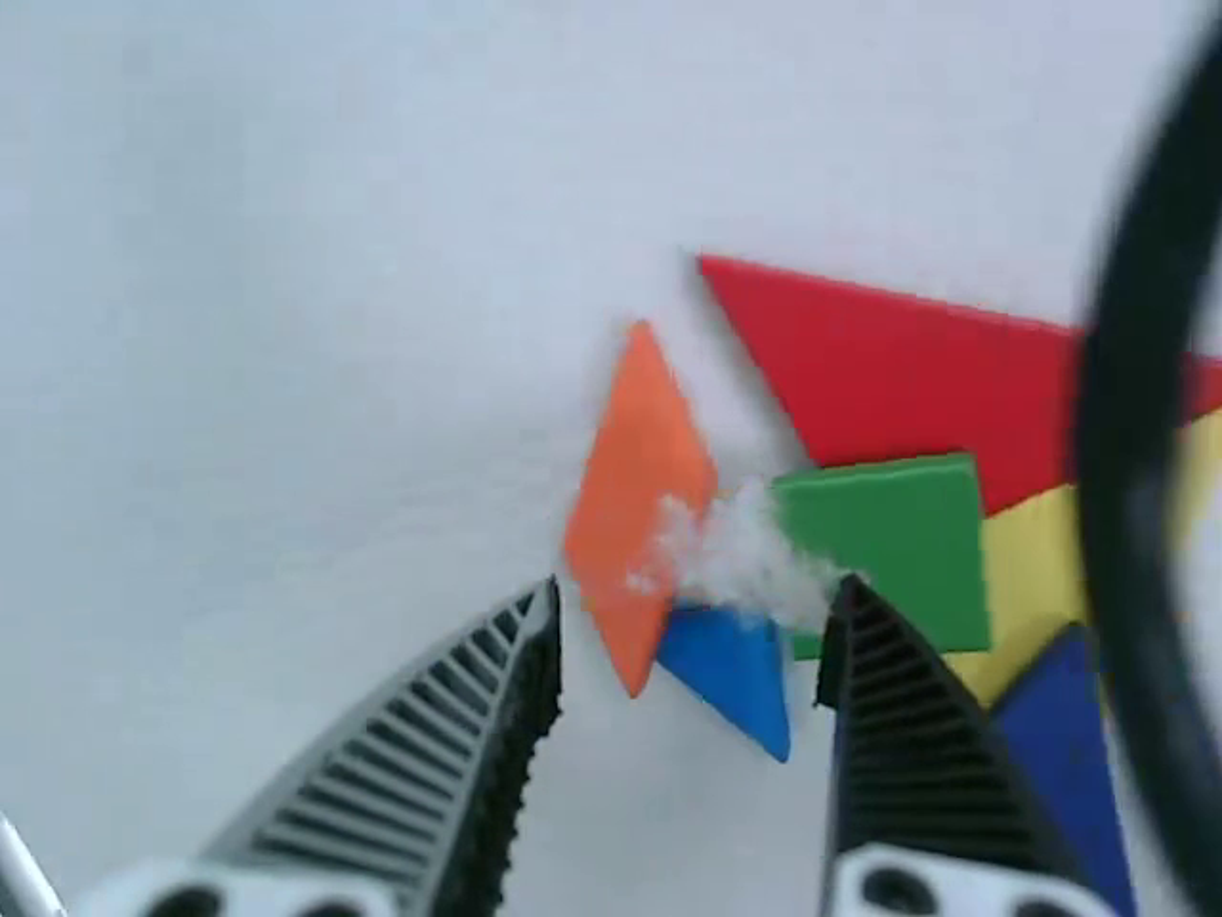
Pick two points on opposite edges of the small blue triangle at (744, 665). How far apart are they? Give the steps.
True size ≈ 2.3 cm
Edge pixels: (712, 707), (777, 626)
Apparent size = √((777 - 712)² + (707 - 626)²) = 104 px
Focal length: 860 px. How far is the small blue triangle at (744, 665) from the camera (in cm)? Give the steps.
Distance = focal length · true size / apparent size = 860 · 2.3 / 104 = 19.0 cm
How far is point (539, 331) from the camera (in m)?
0.180
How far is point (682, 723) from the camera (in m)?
0.198
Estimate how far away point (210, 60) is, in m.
0.184
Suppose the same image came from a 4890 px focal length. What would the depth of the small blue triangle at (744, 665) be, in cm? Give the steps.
Distance = focal length · true size / apparent size = 4890 · 2.3 / 104 = 108.1 cm
